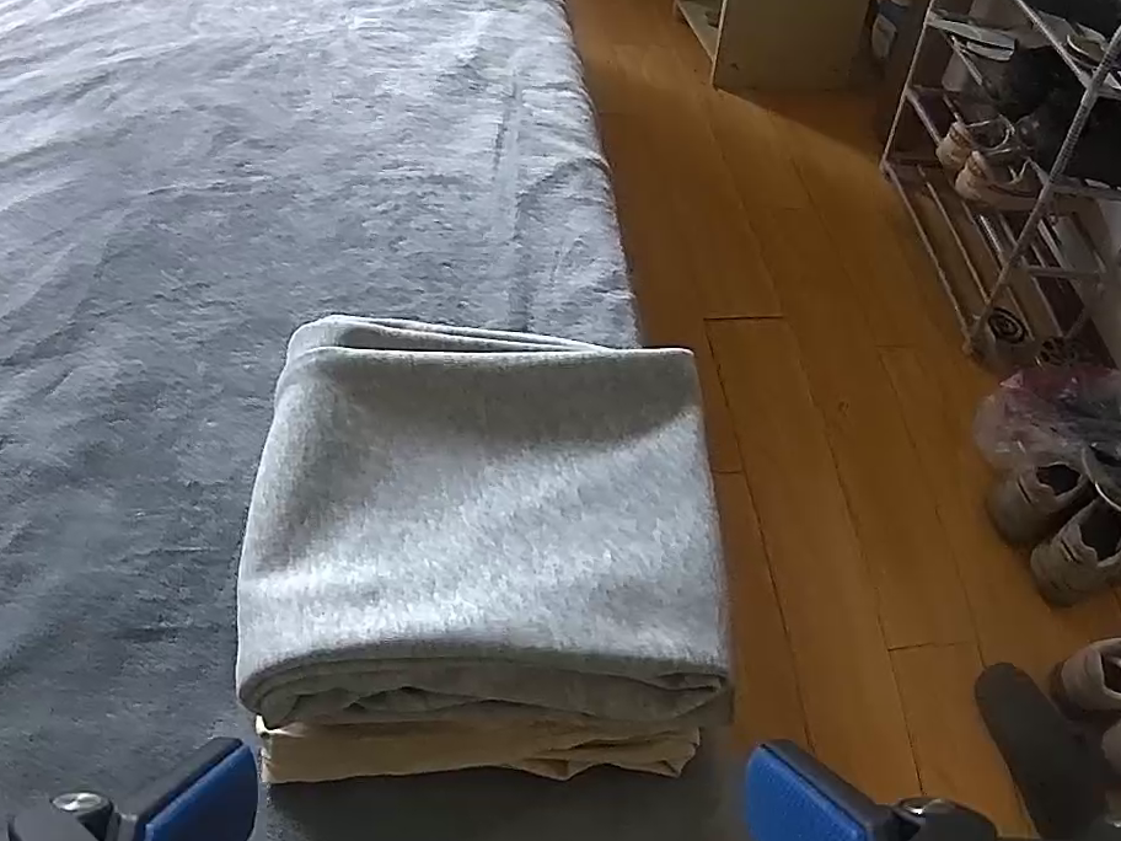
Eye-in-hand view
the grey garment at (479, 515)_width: 22 cm
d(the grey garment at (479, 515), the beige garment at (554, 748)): 11 cm
